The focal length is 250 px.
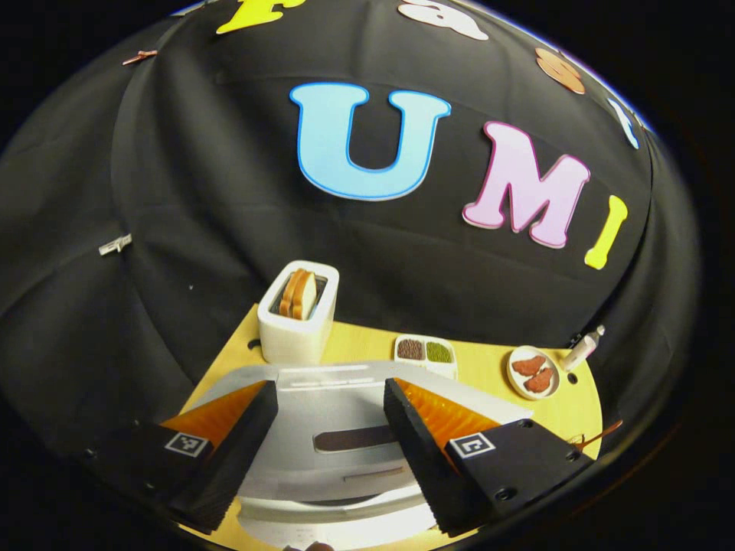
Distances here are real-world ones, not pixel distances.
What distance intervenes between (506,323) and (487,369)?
0.665 ft

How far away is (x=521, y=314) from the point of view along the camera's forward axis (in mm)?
648

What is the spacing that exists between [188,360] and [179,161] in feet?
2.51

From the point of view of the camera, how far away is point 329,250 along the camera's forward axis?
0.57 m

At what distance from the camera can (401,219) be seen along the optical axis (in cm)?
52.8

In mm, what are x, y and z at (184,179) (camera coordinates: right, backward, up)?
(-419, -419, 269)

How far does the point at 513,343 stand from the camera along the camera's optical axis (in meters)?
0.72

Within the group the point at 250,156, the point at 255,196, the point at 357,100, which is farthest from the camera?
the point at 255,196

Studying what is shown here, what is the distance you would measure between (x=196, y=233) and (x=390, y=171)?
50.2 cm

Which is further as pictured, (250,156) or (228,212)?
(228,212)

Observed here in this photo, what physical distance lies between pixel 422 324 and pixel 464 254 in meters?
0.26

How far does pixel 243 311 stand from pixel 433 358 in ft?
1.90

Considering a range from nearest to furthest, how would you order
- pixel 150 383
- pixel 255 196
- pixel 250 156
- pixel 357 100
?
pixel 357 100, pixel 250 156, pixel 255 196, pixel 150 383

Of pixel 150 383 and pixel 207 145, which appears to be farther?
pixel 150 383

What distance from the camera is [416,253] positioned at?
0.57 metres

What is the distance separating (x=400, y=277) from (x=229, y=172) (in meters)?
0.49

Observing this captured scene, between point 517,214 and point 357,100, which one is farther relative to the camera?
point 517,214

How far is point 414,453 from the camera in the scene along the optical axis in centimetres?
8.4

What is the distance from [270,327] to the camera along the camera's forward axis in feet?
1.28

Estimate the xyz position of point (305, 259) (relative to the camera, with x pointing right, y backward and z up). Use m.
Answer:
(-0.148, -0.578, 0.044)

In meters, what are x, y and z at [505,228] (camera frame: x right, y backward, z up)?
(0.345, -0.525, 0.130)

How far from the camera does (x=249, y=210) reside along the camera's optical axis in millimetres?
493

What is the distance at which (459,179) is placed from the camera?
468mm
